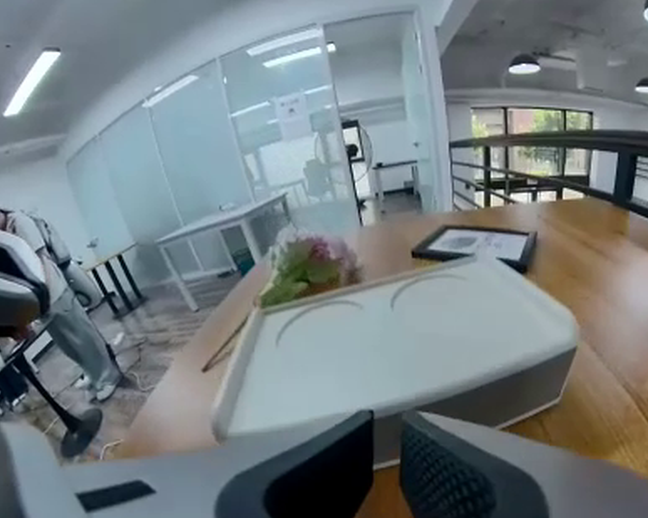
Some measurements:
Point column 464, row 103 has a depth from the camera of 4.1 m.
A string stretched from point column 459, row 128 to point column 173, row 292 would measure 5.6 m.
Of point column 459, row 128 and point column 325, row 388, the shallower in depth is point column 325, row 388.
Relative to the camera, point column 563, row 379 sits at a depth of 0.1 m.
